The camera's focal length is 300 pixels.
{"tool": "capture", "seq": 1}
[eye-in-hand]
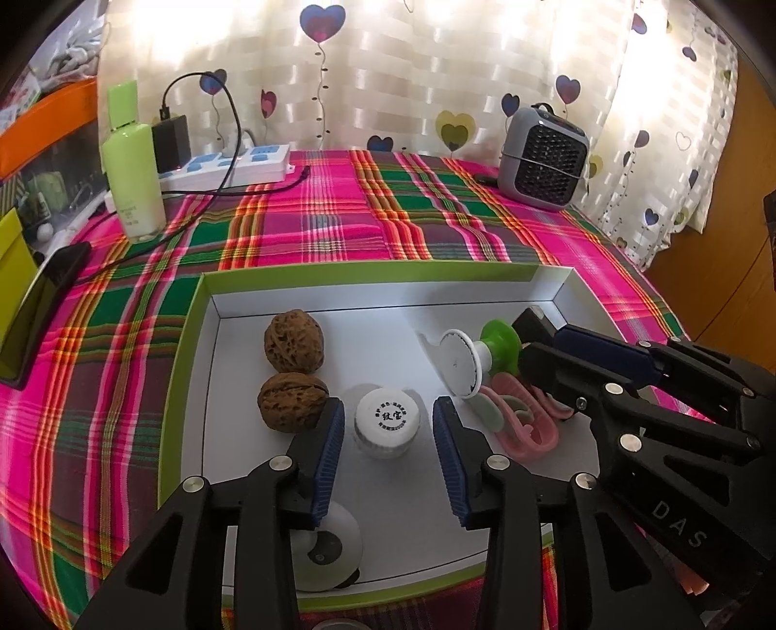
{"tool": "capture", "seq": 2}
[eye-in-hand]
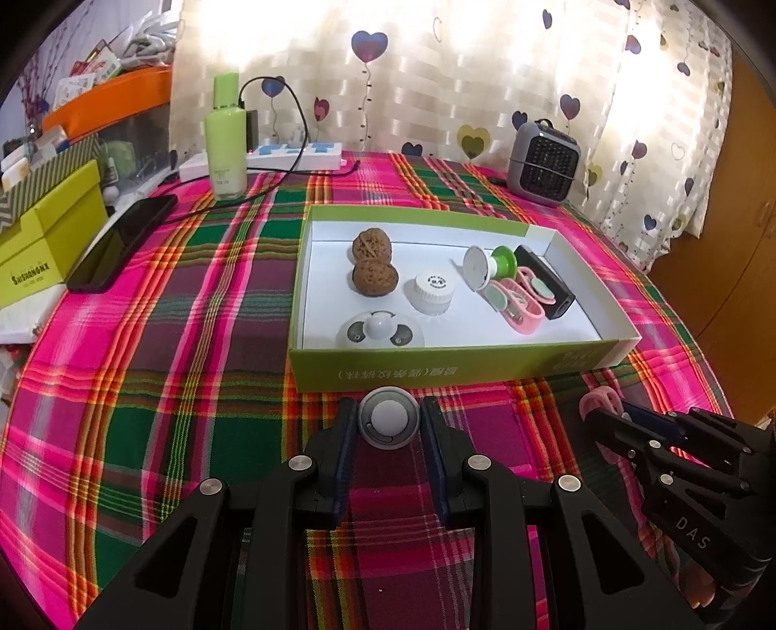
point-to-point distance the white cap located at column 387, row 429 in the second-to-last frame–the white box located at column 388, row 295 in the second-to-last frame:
8 cm
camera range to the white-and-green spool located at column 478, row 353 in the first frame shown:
13 cm
